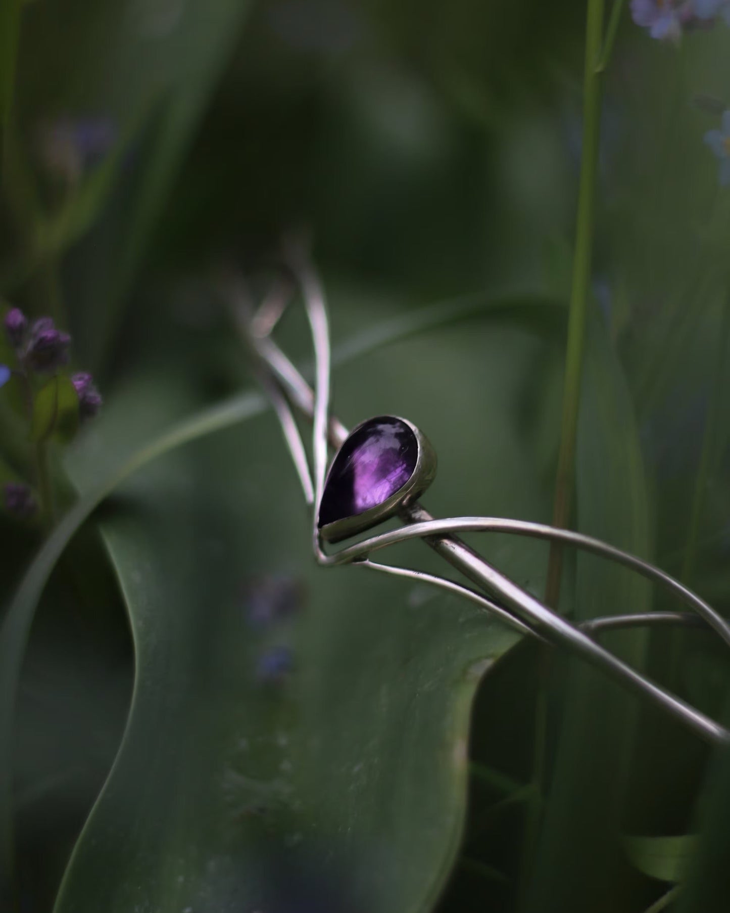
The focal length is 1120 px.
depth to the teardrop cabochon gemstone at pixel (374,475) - 11 centimeters
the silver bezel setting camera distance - 11 centimeters
